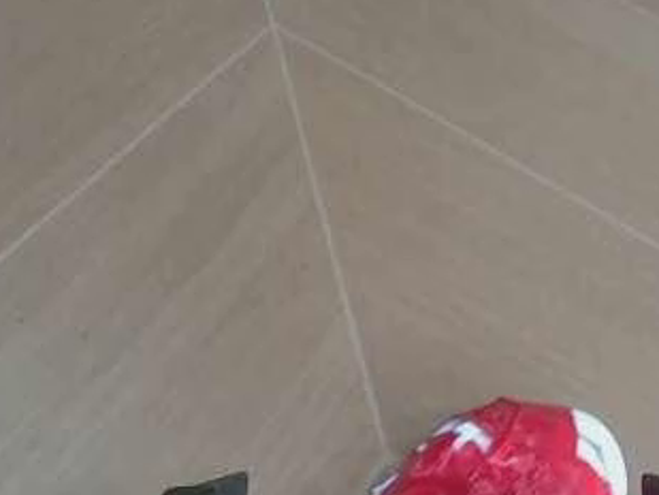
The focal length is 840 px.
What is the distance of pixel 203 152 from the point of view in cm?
32.6

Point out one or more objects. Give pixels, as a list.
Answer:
- red-and-white scrap [506,478]

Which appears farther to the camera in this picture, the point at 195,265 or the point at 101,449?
the point at 195,265

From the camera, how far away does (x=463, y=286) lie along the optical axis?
310 mm

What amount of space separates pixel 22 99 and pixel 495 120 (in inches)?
7.48

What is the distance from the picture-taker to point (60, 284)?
284 millimetres

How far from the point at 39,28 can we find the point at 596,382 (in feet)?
0.838

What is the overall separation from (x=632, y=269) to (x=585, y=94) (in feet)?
0.321

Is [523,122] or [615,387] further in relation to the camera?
[523,122]

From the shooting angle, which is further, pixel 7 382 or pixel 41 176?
pixel 41 176

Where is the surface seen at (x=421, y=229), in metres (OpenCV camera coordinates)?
(0.036, -0.007, 0.322)

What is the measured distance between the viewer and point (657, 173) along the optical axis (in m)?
0.362

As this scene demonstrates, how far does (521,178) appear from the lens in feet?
1.138

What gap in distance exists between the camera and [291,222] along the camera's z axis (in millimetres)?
314

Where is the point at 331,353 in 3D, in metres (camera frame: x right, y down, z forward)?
(0.001, 0.036, 0.285)

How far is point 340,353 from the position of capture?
0.937 feet

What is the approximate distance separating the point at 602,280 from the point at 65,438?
20.3 centimetres

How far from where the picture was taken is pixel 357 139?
1.127 feet
